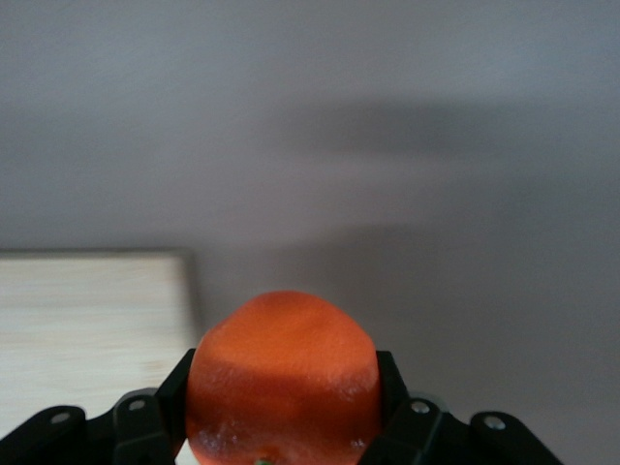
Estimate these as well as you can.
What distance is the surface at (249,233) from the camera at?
Estimated at 26 cm.

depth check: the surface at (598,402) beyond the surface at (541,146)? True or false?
true

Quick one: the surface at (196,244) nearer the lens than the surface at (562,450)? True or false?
true

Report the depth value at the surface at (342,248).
27 cm, roughly.

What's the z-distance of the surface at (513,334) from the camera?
The camera is 31 cm from the surface at (513,334).

